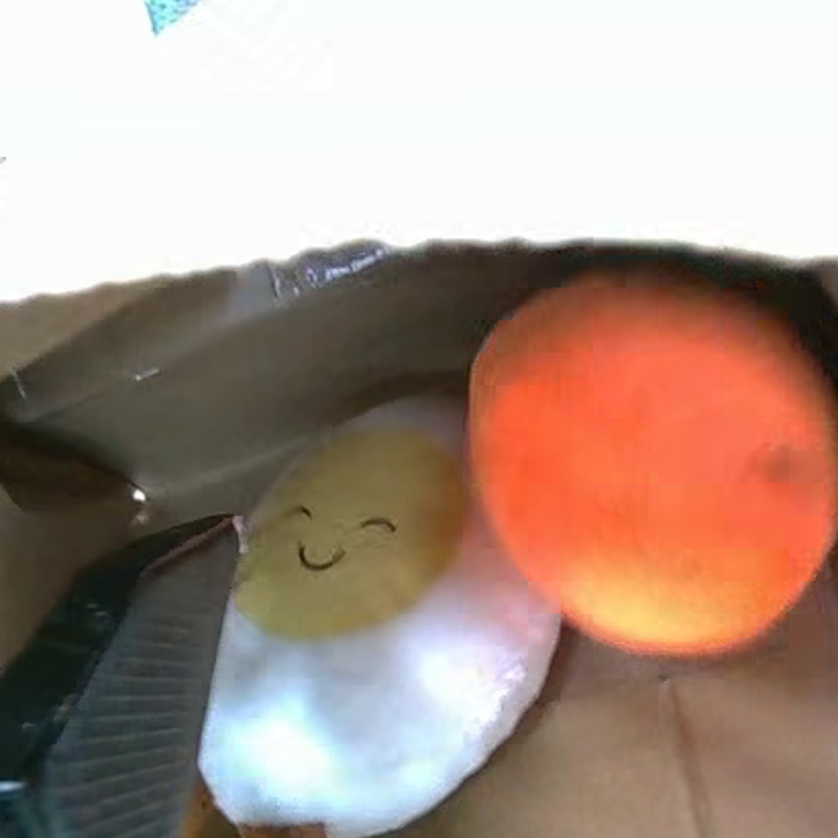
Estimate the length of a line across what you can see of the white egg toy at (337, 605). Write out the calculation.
True size ~ 6.0 cm
Edge pixels: (278, 480), (433, 806)
Size in the image = sqrt((433 - 278)**2 + (806 - 480)**2) = 361 px
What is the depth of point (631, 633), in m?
0.089
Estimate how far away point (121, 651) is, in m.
0.070
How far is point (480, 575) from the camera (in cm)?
12.2
